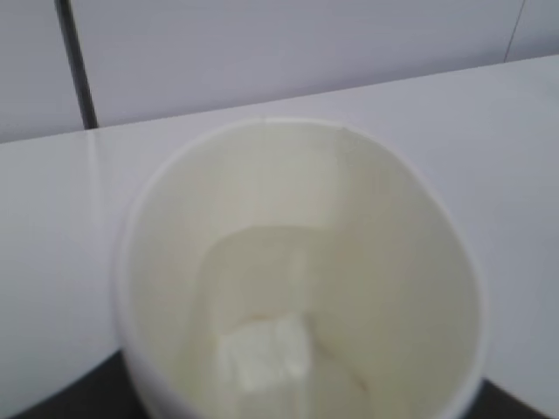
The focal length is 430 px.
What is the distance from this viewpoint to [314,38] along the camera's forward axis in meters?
0.319

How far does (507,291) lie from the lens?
0.565 ft

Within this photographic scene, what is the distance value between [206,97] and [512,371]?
0.242m

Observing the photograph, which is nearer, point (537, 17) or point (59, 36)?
point (59, 36)

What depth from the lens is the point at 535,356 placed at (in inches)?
5.83

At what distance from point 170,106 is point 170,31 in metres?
0.050

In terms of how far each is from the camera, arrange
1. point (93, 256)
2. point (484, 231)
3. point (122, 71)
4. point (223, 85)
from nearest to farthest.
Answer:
point (93, 256) < point (484, 231) < point (122, 71) < point (223, 85)

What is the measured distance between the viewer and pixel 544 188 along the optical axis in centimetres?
23.6

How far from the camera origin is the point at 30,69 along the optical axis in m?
0.245

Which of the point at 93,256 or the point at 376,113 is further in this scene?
the point at 376,113

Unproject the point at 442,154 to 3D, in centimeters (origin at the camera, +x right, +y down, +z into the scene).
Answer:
(9.9, -2.5, 26.2)

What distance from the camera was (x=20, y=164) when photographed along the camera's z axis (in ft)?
0.765

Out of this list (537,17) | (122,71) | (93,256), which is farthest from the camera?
(537,17)

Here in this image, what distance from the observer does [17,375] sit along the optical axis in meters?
0.135

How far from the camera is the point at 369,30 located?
0.338 m

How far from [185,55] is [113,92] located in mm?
52

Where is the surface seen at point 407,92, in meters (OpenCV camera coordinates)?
(0.102, -0.082, 0.344)

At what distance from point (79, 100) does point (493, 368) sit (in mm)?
257

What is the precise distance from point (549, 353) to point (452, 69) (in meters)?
0.319

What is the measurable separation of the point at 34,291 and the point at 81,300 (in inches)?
0.75

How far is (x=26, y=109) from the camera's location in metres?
0.256

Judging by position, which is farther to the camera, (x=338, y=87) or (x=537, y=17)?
(x=537, y=17)

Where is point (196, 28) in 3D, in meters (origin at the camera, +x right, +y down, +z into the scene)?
(-0.053, -0.106, 0.274)
